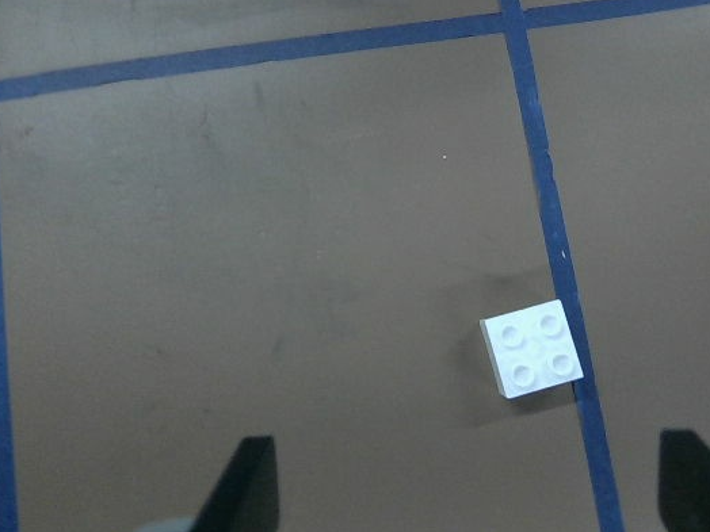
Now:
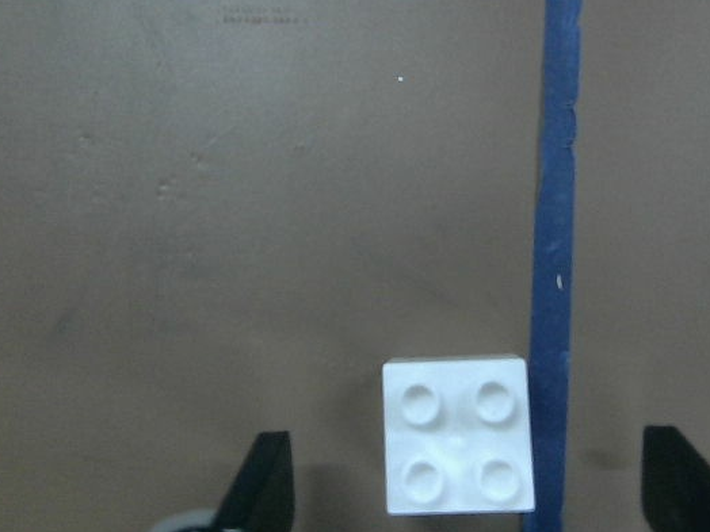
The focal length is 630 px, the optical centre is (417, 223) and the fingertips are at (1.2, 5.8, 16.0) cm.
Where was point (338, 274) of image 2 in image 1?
[435, 279]
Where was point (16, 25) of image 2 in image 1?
[196, 171]
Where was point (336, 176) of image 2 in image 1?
[421, 222]
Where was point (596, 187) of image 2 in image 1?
[571, 196]
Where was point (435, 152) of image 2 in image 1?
[475, 195]
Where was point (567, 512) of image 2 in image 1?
[598, 379]
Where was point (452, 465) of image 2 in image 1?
[536, 363]
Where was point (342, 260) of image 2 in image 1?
[435, 270]
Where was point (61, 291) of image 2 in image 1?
[272, 328]
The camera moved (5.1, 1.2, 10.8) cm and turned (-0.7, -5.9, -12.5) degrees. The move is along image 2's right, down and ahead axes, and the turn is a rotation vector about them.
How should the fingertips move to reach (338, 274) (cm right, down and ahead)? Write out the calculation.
Match in image 1: (435, 279)
Lens distortion: small
Without the rotation = (435, 279) rotated by (0.7, 5.9, 12.5) degrees = (488, 281)
Disparity in x = 488 - 338 = 150 px
Pixels from centre = 488 - 417 = 71 px
Depth = (focal length * move right - pixels from centre * move ahead) / disparity = (630 * 5.1 - 71 * 10.8) / 150 = (3213 - 766.8) / 150 = 2446.2 / 150 = 16.3 cm
Right of the camera = (x - centre x) * depth / focal length = (338 - 417) * 16.3 / 630 = -2.0 cm
Down from the camera = (y - centre y) * depth / focal length = (274 - 223) * 16.3 / 630 = 1.3 cm
Offset = (right, down, depth) - fingertips = (-2.0, 1.3, 16.3) - (1.2, 5.8, 16.0) = (-3.2, -4.5, 0.3) cm
Between the fingers? no
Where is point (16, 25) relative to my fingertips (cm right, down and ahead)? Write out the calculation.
Match in image 1: (196, 171)
Lens distortion: small
Without the rotation = (196, 171) rotated by (0.7, 5.9, 12.5) degrees = (282, 126)
Disparity in x = 282 - 16 = 266 px
Pixels from centre = 282 - 417 = -135 px
Depth = (focal length * move right - pixels from centre * move ahead) / disparity = (630 * 5.1 - (-135) * 10.8) / 266 = (3213 - (-1458)) / 266 = 4671 / 266 = 17.6 cm
Right of the camera = (x - centre x) * depth / focal length = (16 - 417) * 17.6 / 630 = -11.2 cm
Down from the camera = (y - centre y) * depth / focal length = (25 - 223) * 17.6 / 630 = -5.5 cm
Offset = (right, down, depth) - fingertips = (-11.2, -5.5, 17.6) - (1.2, 5.8, 16.0) = (-12.4, -11.3, 1.6) cm
Between the fingers? no
